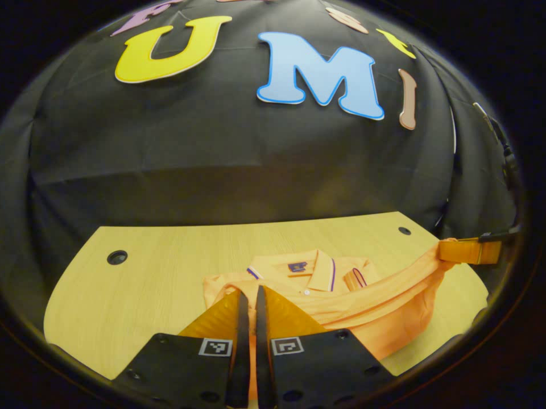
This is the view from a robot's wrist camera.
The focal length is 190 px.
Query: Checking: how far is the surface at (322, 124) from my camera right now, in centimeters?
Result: 43.6
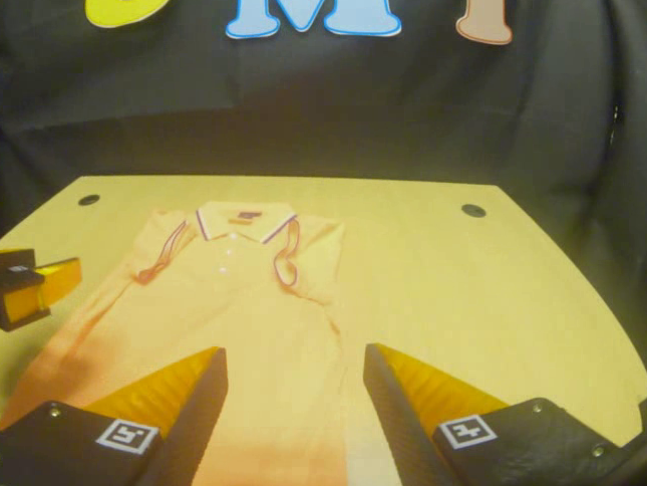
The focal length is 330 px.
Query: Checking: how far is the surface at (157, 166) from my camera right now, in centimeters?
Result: 67.9
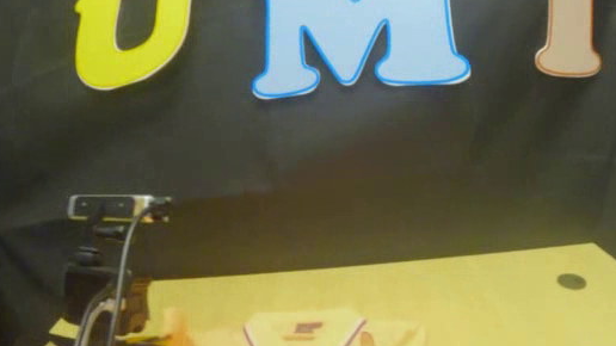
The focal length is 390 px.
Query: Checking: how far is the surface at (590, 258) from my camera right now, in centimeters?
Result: 56.0
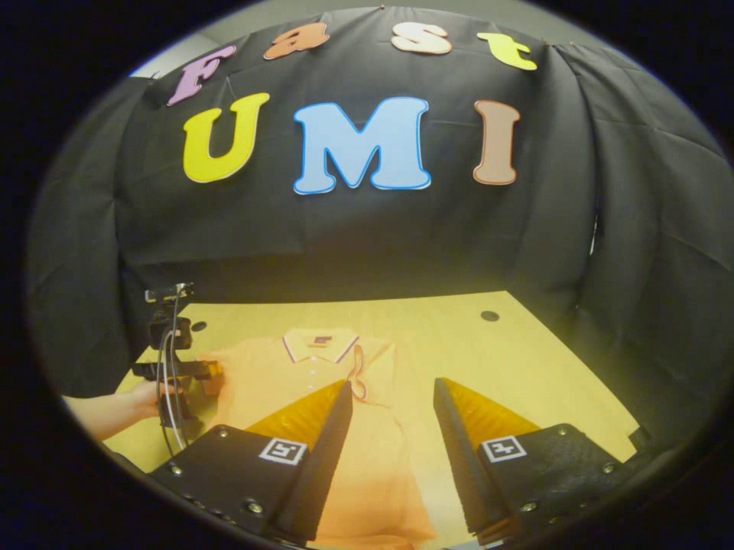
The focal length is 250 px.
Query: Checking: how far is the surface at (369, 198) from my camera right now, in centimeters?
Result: 59.1
